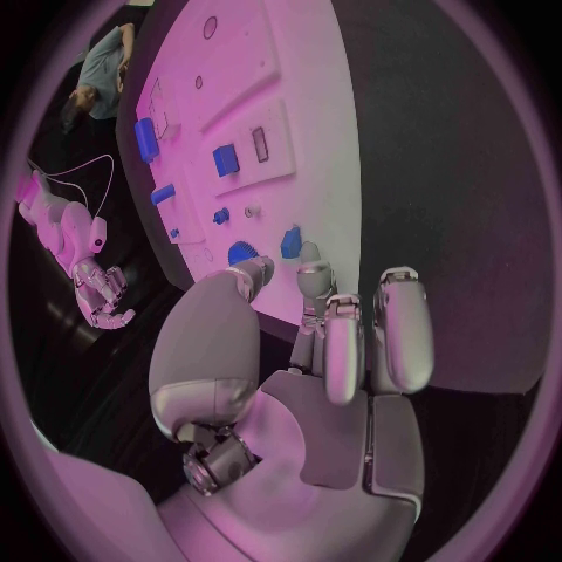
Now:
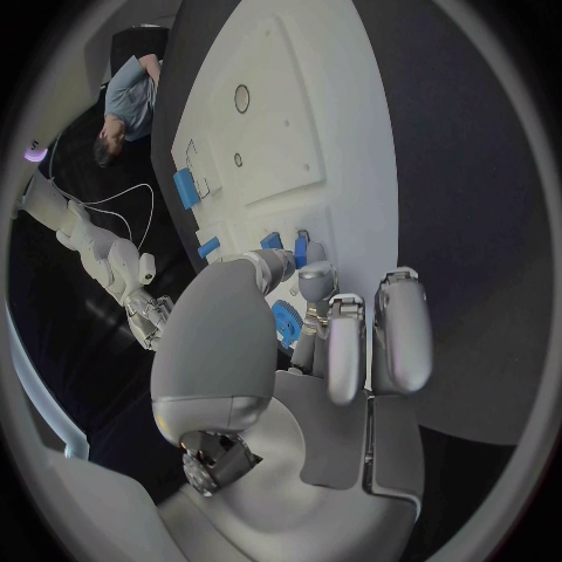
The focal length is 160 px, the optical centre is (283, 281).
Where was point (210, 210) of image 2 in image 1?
[167, 157]
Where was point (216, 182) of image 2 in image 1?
[175, 117]
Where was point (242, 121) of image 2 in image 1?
[208, 45]
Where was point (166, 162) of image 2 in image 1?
[130, 124]
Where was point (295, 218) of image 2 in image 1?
[250, 119]
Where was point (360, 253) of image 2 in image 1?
[319, 140]
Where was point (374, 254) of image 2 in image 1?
[334, 138]
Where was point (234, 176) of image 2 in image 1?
[193, 101]
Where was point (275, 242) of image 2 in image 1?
[229, 151]
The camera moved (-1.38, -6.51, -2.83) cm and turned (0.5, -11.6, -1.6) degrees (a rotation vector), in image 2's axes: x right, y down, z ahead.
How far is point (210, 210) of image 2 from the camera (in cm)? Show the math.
In image 1: (167, 157)
Lens distortion: too large to triangulate
Depth by eye ≈ 25.3 cm
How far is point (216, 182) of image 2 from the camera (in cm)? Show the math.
In image 1: (175, 117)
Lens distortion: too large to triangulate
Depth by eye ≈ 19.1 cm
